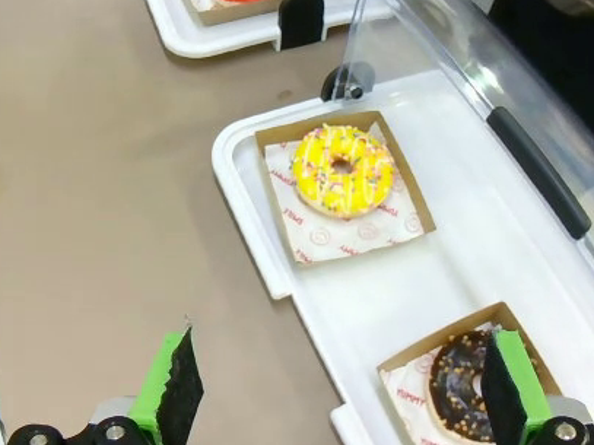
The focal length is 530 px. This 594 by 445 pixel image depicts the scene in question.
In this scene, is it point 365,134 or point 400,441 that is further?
point 365,134

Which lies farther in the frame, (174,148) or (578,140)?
(174,148)

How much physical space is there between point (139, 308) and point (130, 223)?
83 millimetres

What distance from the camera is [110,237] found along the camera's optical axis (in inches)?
18.16

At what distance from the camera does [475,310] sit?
0.44m

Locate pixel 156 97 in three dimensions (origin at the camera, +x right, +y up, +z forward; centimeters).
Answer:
(-15.2, 13.3, 54.4)

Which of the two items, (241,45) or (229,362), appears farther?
(241,45)

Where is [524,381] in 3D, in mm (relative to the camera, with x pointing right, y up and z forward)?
(48, -35, 103)

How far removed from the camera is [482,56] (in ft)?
1.20

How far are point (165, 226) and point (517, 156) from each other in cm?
31.0

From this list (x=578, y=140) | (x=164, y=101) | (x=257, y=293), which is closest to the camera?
(x=578, y=140)

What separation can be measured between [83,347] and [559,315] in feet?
1.39

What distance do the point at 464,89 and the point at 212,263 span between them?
0.26 meters

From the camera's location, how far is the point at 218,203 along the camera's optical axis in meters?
0.49

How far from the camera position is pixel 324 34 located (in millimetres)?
598

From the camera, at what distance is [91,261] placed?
0.45 m

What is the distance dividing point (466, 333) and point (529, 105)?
185mm

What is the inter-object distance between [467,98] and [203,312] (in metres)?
0.27

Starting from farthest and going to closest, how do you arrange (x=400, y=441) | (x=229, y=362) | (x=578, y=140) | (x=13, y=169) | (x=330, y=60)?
(x=330, y=60)
(x=13, y=169)
(x=229, y=362)
(x=400, y=441)
(x=578, y=140)

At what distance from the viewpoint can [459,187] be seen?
1.657ft

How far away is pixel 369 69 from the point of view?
491mm

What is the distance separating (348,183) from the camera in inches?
18.35

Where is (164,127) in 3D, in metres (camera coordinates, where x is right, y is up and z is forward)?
(-0.137, 0.096, 0.525)
